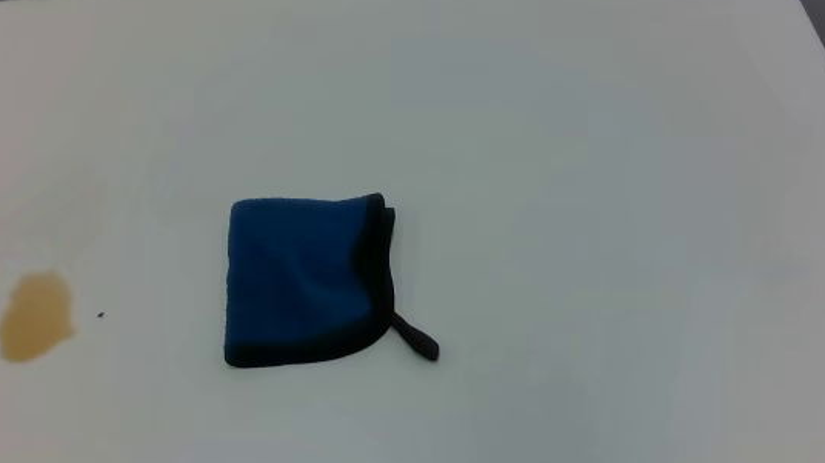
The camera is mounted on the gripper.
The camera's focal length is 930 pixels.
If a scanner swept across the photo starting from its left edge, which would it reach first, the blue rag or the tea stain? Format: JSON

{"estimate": "the tea stain"}

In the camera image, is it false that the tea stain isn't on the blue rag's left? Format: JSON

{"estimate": "yes"}

